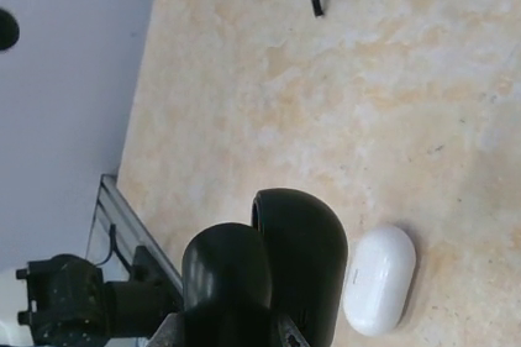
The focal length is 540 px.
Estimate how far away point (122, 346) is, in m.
0.716
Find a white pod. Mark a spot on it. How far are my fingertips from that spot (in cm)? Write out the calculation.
Where the fingertips would meet: at (232, 324), depth ≈ 14.9 cm
White pod: at (383, 264), depth ≈ 30.6 cm
Ahead = object depth − fingertip depth = 30.6 − 14.9 = 15.7 cm
Right of the fingertips ≈ 8.2 cm
Down from the fingertips ≈ -1.2 cm
Total distance = √(ahead² + right² + down²) = √(15.7² + 8.2² + (-1.2)²) = 17.8 cm
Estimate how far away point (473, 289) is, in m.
0.281
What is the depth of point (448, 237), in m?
0.295
